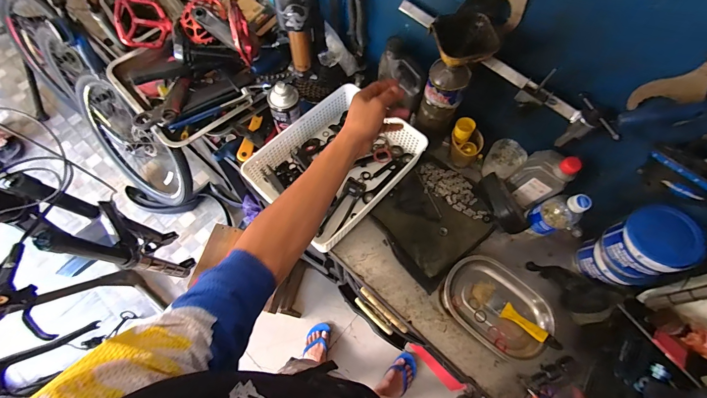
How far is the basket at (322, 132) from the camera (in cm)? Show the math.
Edge pixels: (312, 245), (424, 134)
Real size ≈ 34.7 cm
Size in pixels = √((424 − 312)² + (245 − 134)²) = 158 px
Focal length ≈ 310 px
Distance from the camera = focal length × real size ÷ size in pixels = 310 × 34.7 ÷ 158 = 68.1 cm
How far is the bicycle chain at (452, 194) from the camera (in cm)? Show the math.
Edge pixels: (418, 168), (491, 216)
Real size ≈ 20.2 cm
Size in pixels = √((491 − 418)² + (216 − 168)²) = 87 px
Distance from the camera = focal length × real size ÷ size in pixels = 310 × 20.2 ÷ 87 = 72.0 cm
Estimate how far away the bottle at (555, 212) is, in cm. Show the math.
Edge pixels: (526, 220), (592, 204)
Real size ≈ 13.7 cm
Size in pixels = √((592 − 526)² + (220 − 204)²) = 68 px
Distance from the camera = focal length × real size ÷ size in pixels = 310 × 13.7 ÷ 68 = 62.5 cm
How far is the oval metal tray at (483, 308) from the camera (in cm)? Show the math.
Edge pixels: (452, 267), (548, 347)
Real size ≈ 25.0 cm
Size in pixels = √((548 − 452)² + (347 − 267)²) = 125 px
Distance from the camera = focal length × real size ÷ size in pixels = 310 × 25.0 ÷ 125 = 62.0 cm
